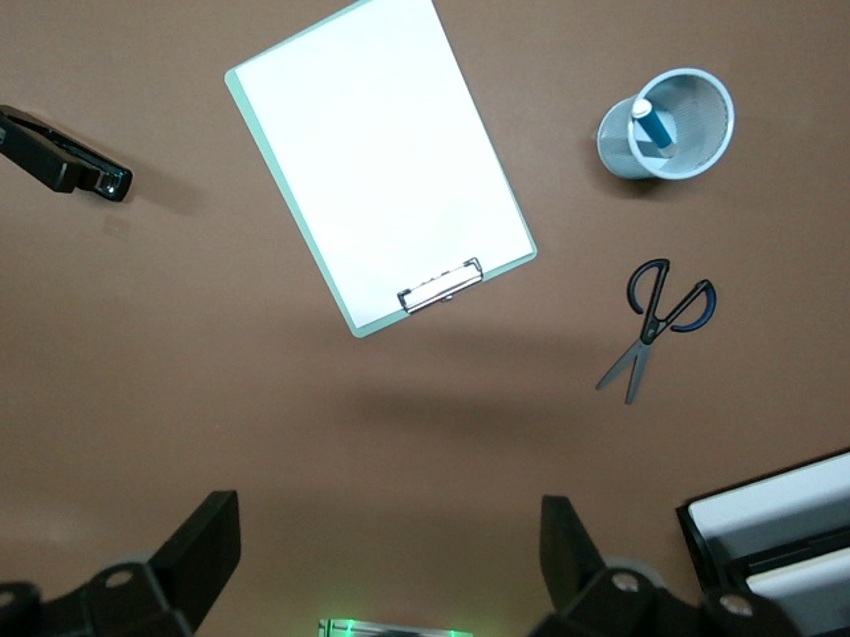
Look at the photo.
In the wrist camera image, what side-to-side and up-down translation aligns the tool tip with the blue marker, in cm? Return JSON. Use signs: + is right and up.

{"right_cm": 18.9, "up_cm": 19.7}

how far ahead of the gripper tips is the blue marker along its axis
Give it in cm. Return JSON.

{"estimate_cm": 27.2}

